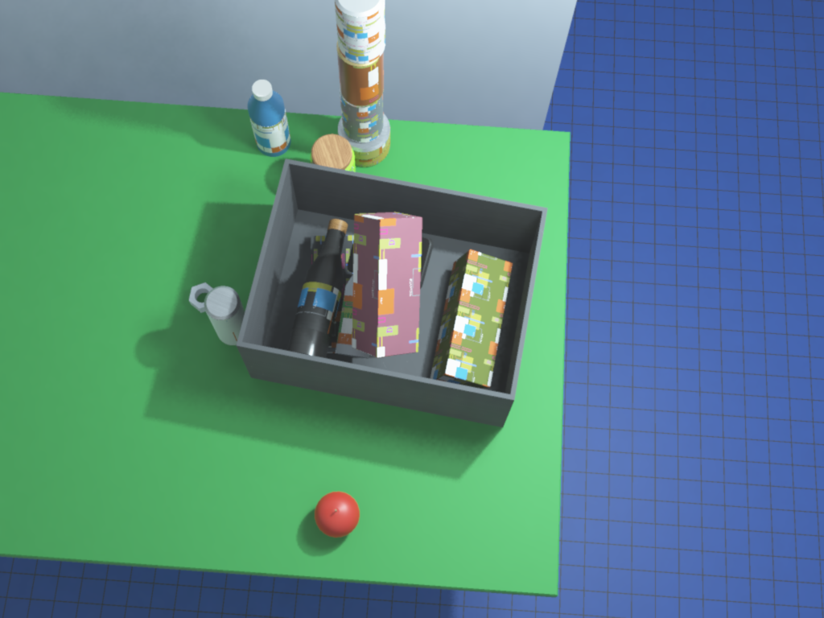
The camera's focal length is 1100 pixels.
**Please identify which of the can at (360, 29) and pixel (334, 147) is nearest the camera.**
the can at (360, 29)

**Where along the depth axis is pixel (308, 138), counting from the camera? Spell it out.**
six feet

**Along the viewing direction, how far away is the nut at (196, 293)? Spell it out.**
six feet

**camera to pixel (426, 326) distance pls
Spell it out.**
six feet

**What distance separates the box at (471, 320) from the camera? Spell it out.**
five feet

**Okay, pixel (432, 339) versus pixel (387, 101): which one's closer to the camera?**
pixel (432, 339)

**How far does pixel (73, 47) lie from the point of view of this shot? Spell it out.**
seven feet

